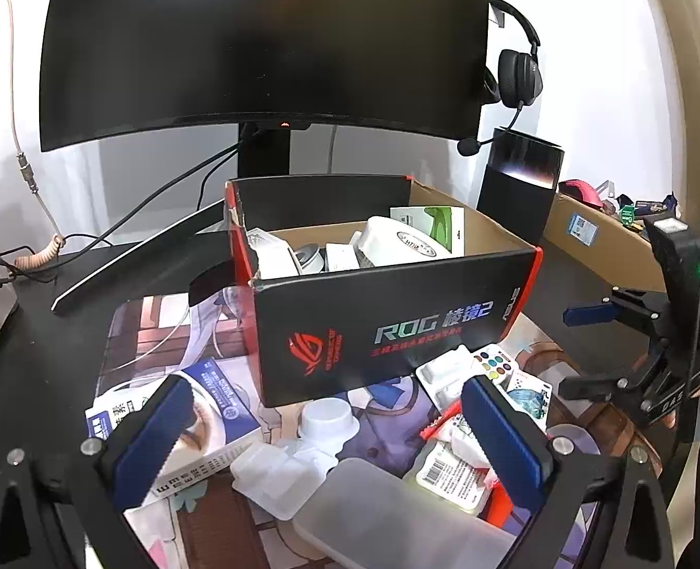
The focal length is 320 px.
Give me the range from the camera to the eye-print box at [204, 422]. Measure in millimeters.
161 mm.
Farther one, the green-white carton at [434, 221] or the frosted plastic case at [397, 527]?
Probably the green-white carton.
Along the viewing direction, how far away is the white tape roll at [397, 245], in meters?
Roughly 0.274 m.
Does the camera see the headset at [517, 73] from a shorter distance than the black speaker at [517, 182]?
Yes.
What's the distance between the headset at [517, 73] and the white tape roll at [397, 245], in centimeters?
I get 36.5 cm.
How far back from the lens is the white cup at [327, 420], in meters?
Its depth is about 0.178 m.
